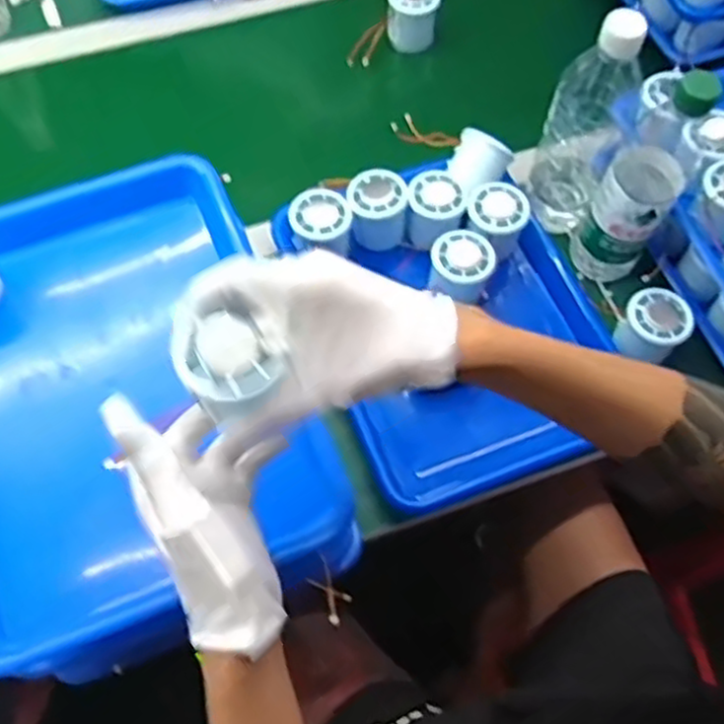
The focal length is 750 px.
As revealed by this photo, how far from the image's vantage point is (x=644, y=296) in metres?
0.662

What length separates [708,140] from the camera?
683 mm

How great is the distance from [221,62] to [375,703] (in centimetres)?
95.9

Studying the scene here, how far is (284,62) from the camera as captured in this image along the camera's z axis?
1.169 meters

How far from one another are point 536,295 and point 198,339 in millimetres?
444

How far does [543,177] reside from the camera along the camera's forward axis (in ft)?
2.448

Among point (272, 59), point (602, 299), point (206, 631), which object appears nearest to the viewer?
point (206, 631)

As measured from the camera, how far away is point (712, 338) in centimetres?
69.1

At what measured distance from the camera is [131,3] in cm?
90.9

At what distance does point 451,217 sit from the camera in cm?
70.5

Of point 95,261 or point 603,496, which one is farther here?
point 603,496

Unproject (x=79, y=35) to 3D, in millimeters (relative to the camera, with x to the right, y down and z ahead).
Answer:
(-334, -386, 904)

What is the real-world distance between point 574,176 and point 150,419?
470 millimetres

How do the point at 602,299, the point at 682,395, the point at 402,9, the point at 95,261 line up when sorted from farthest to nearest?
the point at 402,9 → the point at 602,299 → the point at 95,261 → the point at 682,395

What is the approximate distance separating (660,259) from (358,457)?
1.144 ft

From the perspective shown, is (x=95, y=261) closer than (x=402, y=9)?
Yes

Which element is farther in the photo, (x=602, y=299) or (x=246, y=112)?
(x=246, y=112)

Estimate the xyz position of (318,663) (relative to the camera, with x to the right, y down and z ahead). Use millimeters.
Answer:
(-40, 275, 671)

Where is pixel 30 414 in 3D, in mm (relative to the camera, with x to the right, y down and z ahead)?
(-239, 38, 537)

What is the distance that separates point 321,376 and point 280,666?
0.152 meters

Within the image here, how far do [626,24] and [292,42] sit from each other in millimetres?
690

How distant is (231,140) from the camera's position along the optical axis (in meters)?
1.247

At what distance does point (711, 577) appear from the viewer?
1145mm
